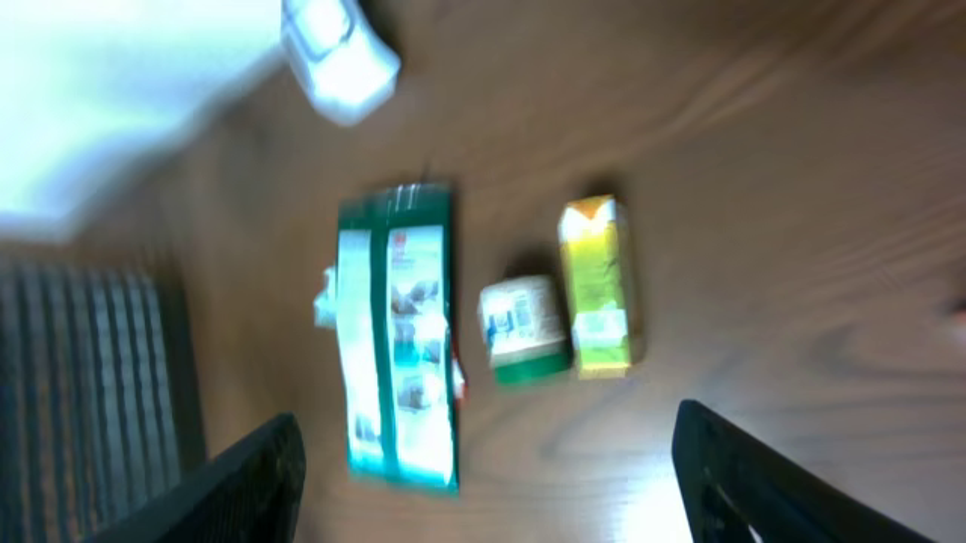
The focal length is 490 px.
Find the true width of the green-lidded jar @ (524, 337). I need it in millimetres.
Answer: 66 millimetres
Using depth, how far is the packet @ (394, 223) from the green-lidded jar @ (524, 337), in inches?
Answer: 7.4 inches
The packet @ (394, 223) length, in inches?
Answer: 12.1 inches
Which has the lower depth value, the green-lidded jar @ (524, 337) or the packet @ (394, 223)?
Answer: the green-lidded jar
